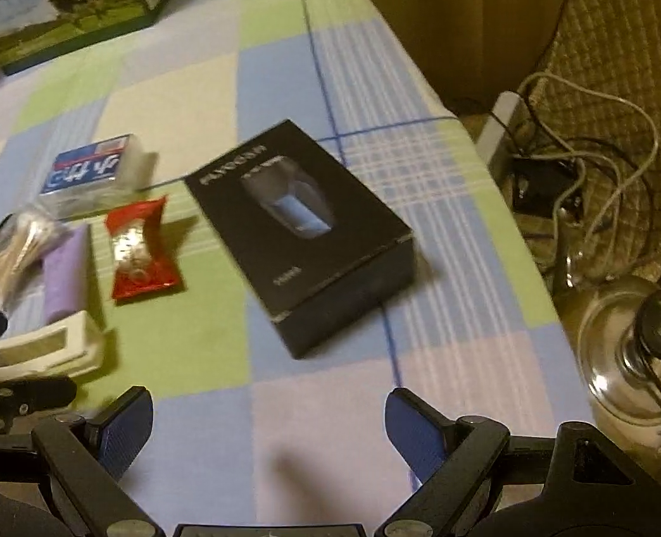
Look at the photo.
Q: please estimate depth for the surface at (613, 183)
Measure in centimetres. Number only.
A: 63.5
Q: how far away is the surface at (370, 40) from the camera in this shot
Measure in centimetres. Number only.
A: 39.9
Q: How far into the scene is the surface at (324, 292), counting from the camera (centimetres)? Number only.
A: 21.0
